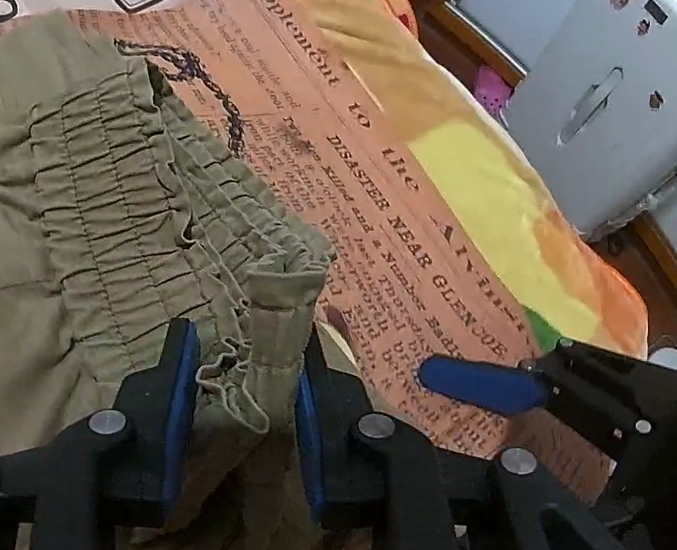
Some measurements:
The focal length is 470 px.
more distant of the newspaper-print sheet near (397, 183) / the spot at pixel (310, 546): newspaper-print sheet near (397, 183)
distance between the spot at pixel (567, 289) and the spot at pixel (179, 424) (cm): 32.4
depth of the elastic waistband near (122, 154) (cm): 17.4
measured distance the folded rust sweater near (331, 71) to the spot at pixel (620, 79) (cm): no folded rust sweater visible
